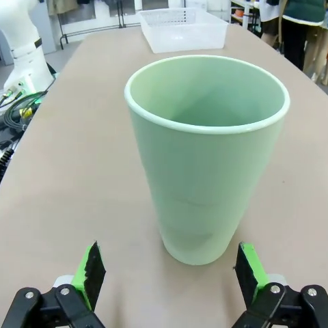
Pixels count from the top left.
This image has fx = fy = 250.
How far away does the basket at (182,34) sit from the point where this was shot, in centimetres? 55.1 centimetres
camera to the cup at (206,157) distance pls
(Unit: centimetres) 10.3 centimetres
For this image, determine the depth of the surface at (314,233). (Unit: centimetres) 22.4 centimetres
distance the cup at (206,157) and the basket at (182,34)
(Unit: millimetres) 546 millimetres
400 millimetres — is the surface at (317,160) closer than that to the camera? Yes
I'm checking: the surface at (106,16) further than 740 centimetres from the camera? No
